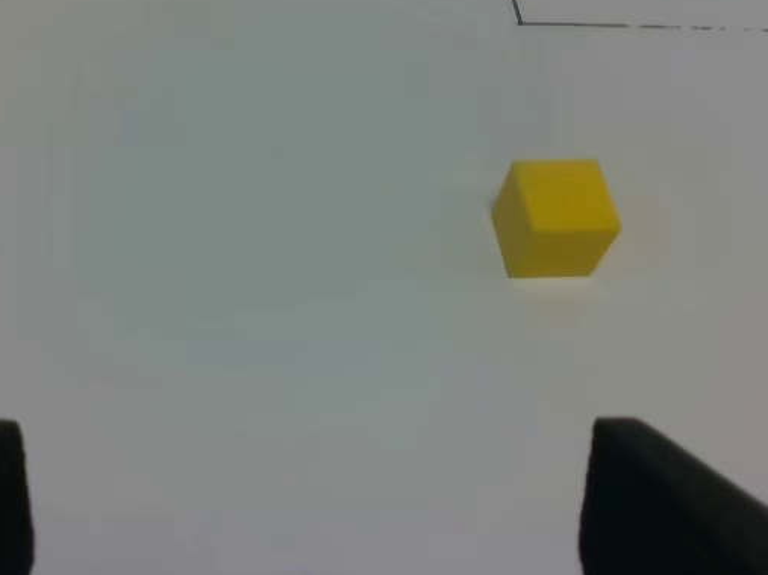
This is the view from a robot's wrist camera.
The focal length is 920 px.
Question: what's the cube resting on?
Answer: a plain pale grey surface

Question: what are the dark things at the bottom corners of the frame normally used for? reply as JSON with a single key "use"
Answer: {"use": "gripping and holding objects"}

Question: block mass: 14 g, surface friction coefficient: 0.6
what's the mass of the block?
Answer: 14 g

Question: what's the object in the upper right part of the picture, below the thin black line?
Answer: It's a yellow cube-shaped block.

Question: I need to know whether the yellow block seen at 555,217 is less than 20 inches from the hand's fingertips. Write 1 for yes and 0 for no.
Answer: 1

